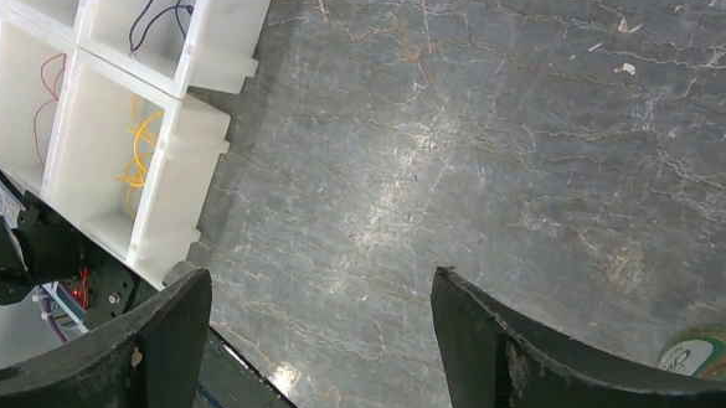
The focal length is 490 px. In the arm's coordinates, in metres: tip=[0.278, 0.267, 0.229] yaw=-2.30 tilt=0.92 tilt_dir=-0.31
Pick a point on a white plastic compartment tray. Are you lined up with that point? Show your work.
White plastic compartment tray: at (150, 235)
Spot straight below the gripper: (468, 229)
Gap right in the picture ≈ -0.238 m
Gap up in the picture ≈ -0.006 m
Picture right, in the arm's axes = (cos(yaw), sin(yaw)) = (cos(-2.30), sin(-2.30)) = (-0.666, -0.746)
Picture up, in the arm's axes = (-sin(yaw), cos(yaw)) = (0.746, -0.666)
Move = gap right × picture right + gap up × picture up = -0.238 × (-0.666, -0.746) + (-0.006) × (0.746, -0.666) = (0.154, 0.182) m
New position = tip + move = (0.278, 0.267) + (0.154, 0.182) = (0.432, 0.449) m
Length of the move = √(0.154² + 0.182²) = 0.238 m
Lined up (within 0.02 m)? 0.238 ≥ 0.02, so no
